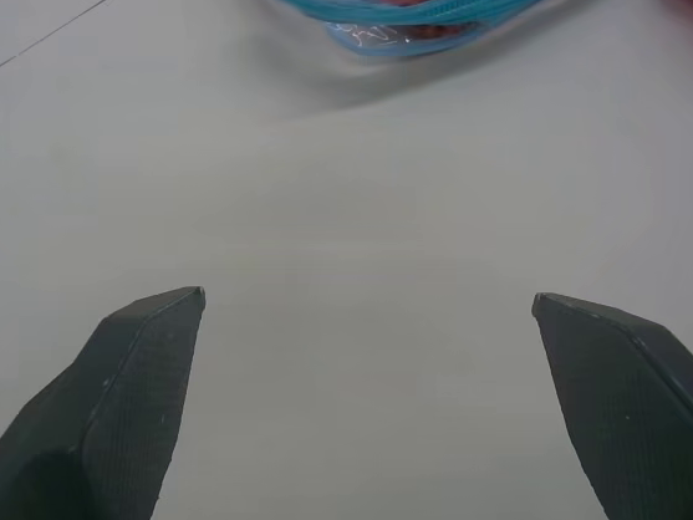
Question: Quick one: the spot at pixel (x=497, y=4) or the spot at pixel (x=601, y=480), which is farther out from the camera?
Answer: The spot at pixel (x=497, y=4) is deeper.

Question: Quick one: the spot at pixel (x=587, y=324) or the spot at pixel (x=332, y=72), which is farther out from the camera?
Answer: The spot at pixel (x=332, y=72) is deeper.

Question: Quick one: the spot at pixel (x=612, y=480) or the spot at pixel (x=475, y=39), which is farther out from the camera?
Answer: The spot at pixel (x=475, y=39) is deeper.

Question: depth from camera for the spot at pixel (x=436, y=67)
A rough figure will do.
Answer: Approximately 22 cm.

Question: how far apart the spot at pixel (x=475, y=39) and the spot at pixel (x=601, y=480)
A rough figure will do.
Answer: About 20 cm.

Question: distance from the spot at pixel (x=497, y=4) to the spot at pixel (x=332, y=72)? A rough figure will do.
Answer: Approximately 8 cm.

